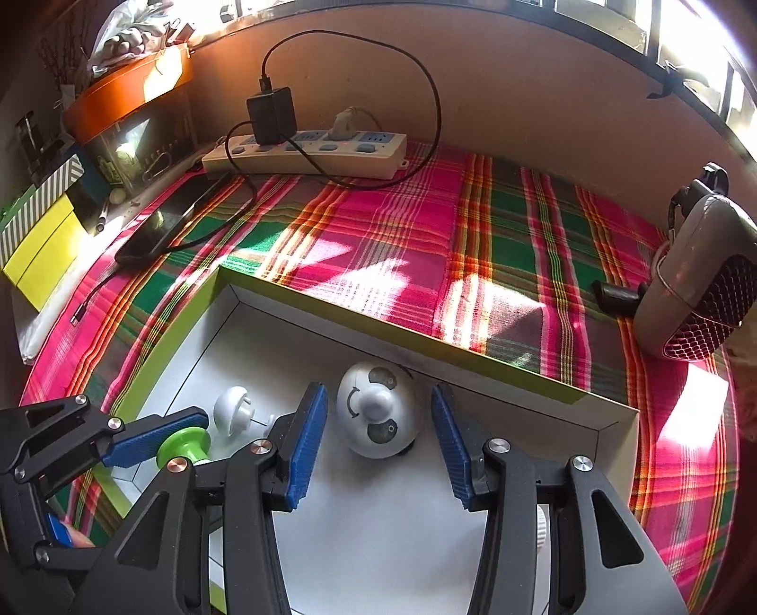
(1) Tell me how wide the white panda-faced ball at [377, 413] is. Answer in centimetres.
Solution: Just about 3.5 centimetres.
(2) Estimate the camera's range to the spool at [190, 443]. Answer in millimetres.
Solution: It's about 102 millimetres away.
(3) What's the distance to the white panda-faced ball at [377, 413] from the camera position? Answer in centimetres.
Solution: I'd say 11.5 centimetres.
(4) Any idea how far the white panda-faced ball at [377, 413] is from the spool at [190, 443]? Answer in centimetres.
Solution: Best guess: 8.6 centimetres.
